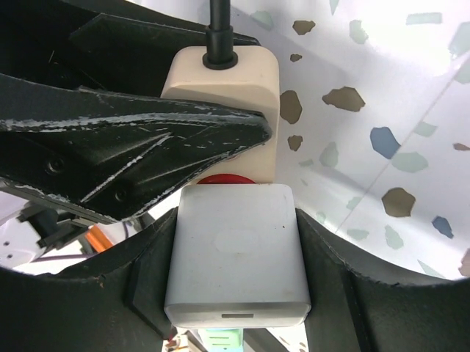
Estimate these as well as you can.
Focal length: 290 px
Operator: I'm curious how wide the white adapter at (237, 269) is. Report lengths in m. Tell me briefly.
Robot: The white adapter at (237, 269) measures 0.051 m across.
